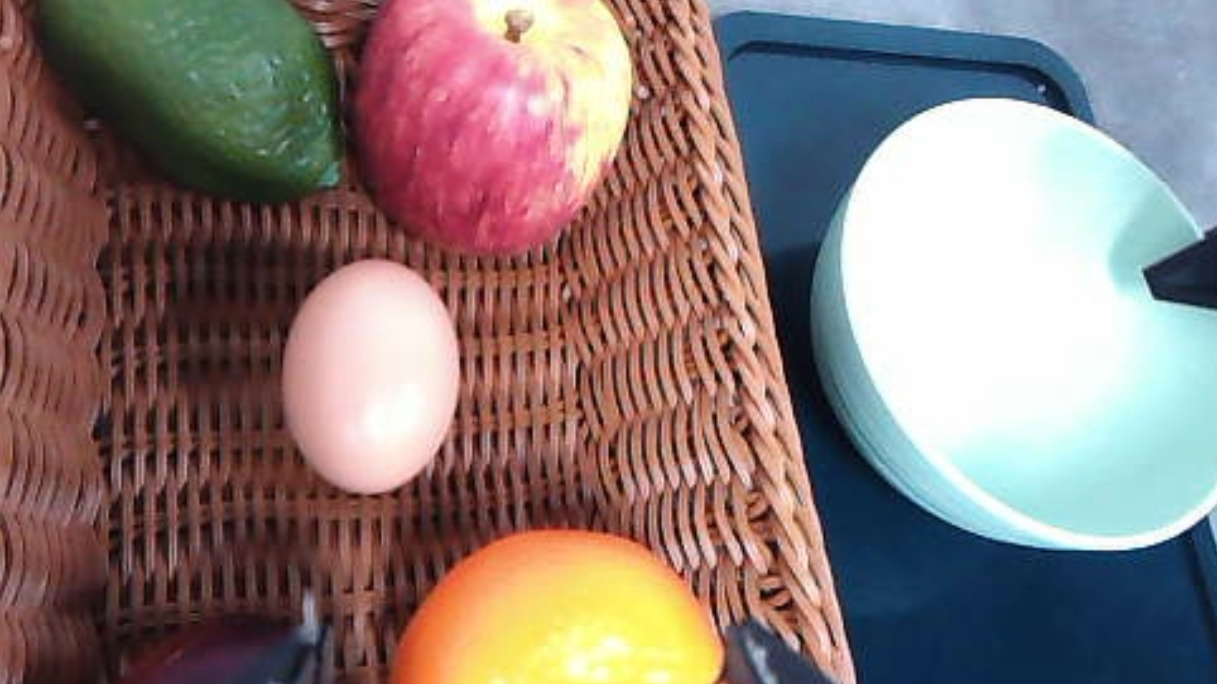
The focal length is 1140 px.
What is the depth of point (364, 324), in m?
0.275
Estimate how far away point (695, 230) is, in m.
0.308
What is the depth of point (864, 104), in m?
0.414
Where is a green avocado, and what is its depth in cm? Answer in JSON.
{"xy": [190, 51], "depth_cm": 27.0}
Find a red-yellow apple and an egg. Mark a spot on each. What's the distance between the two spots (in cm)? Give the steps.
Red-yellow apple: at (491, 97), depth ≈ 27.0 cm
Egg: at (372, 372), depth ≈ 27.0 cm
Gap in the image plane ≈ 7.1 cm
Depth gap = 27.0 - 27.0 = 0.0 cm
Total distance = sqrt(gap in the image plane^2 + depth gap^2) = sqrt(7.1^2 + 0.0^2) = 7.1 cm
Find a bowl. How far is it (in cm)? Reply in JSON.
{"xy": [1033, 352], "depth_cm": 38.7}
